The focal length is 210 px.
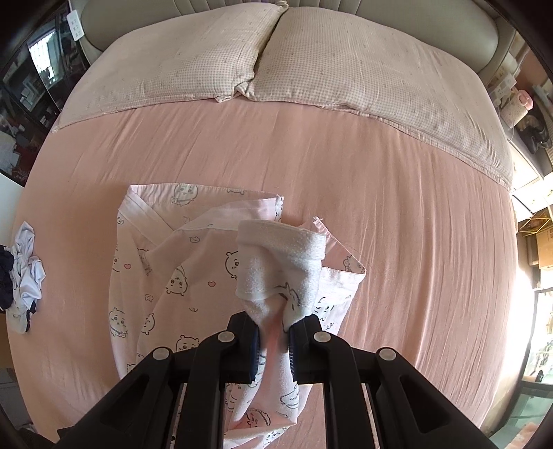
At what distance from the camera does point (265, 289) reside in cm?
9.5

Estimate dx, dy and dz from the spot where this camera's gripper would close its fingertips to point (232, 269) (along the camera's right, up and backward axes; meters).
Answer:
(-0.049, 0.005, -0.101)

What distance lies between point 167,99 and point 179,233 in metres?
0.301

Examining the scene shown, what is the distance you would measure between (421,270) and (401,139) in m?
0.230

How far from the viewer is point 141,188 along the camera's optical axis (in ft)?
0.904

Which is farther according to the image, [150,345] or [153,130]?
[153,130]

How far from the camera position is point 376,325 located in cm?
23.7

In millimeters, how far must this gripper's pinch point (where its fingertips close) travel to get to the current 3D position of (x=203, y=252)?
135

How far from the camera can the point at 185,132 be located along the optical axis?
11.85 inches

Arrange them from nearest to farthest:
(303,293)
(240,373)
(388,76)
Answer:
(240,373) → (303,293) → (388,76)

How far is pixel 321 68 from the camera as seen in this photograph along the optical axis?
0.890ft

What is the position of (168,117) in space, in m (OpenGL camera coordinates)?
(-0.202, 0.231, -0.313)

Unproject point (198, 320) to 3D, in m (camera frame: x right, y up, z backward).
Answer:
(-0.090, -0.093, -0.223)

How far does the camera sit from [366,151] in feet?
0.969

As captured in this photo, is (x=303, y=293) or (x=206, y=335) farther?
(x=206, y=335)

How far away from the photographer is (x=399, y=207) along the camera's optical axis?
0.273 m

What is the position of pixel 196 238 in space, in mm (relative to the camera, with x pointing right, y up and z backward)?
(-91, 3, -233)

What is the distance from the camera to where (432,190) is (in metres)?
0.278

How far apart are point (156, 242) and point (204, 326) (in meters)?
0.121

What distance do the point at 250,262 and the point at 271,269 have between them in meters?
0.010

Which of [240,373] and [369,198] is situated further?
[369,198]

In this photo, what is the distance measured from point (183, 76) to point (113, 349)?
1.523ft

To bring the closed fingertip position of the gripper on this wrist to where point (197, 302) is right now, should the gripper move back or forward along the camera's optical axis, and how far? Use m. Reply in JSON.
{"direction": "forward", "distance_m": 0.098}

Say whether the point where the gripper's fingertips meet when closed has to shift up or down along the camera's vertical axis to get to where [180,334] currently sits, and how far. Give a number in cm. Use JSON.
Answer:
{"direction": "down", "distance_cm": 7.4}

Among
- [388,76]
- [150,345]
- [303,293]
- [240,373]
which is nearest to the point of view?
[240,373]

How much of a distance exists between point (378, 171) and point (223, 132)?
0.250 meters

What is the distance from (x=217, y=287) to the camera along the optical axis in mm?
229
